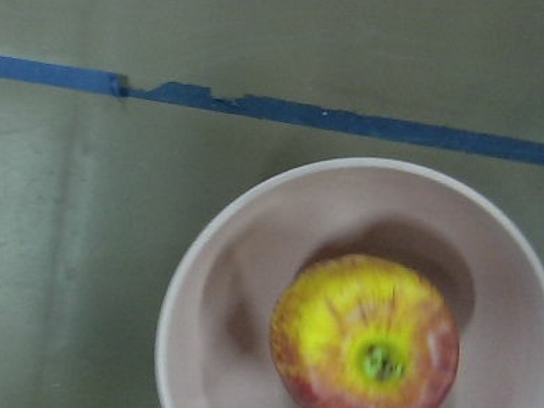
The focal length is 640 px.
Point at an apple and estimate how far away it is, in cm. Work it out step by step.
Location: (364, 332)
Endpoints: (271, 345), (458, 345)
Span in the image = 458 − 271 = 187 px
Actual span ≈ 7.1 cm
Distance from the camera = focal length × actual span ÷ span in the image = 640 × 7.1 ÷ 187 = 24.3 cm
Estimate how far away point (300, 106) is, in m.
0.294
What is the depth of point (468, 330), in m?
0.281
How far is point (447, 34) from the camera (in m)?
0.289
